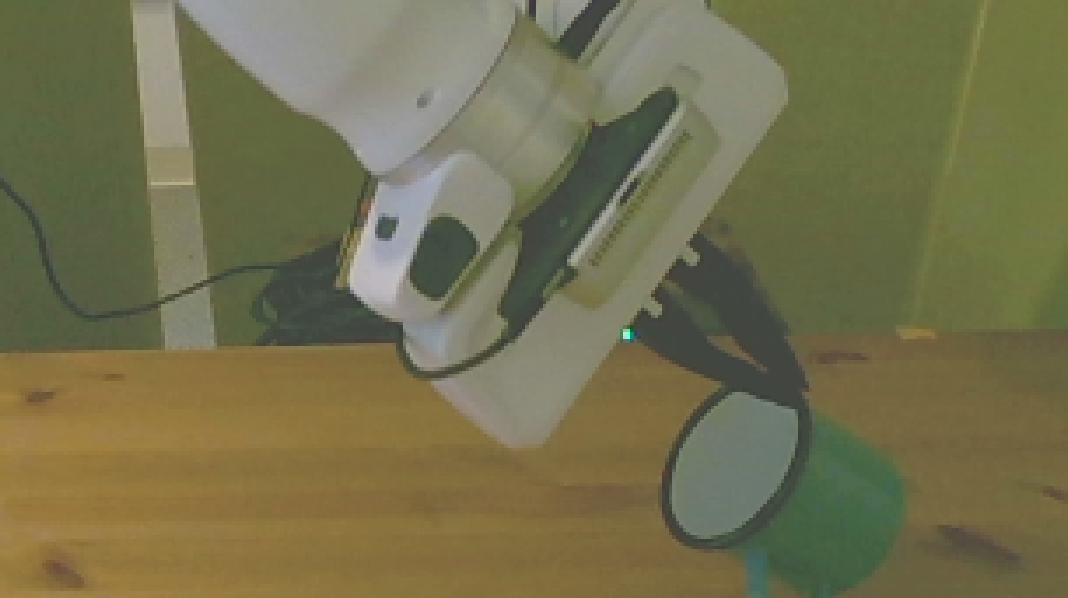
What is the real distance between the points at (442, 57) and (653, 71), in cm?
10.2
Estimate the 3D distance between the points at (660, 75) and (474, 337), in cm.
13.3
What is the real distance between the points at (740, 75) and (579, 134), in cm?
7.9
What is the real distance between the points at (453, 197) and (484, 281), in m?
0.039
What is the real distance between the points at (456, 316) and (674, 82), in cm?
13.5
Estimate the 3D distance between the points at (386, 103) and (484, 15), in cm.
5.0
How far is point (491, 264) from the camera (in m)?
0.546
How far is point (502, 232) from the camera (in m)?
0.548
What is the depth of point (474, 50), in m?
0.511
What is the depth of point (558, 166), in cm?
54.3
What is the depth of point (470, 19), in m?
0.513
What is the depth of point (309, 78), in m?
0.513
